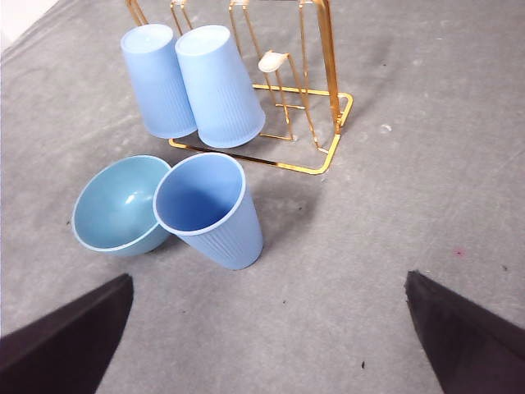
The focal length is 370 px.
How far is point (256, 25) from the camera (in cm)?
61.3
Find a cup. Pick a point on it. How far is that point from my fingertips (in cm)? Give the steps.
Where the fingertips would meet: at (272, 284), depth ≈ 12.3 cm
Cup: at (209, 209), depth ≈ 37.2 cm
Ahead = object depth − fingertip depth = 37.2 − 12.3 = 24.9 cm
Right of the fingertips ≈ -6.1 cm
Down from the fingertips ≈ -1.6 cm
Straight-line distance = √(ahead² + right² + down²) = √(24.9² + (-6.1)² + (-1.6)²) = 25.7 cm
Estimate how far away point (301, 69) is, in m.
0.526
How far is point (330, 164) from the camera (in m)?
0.423
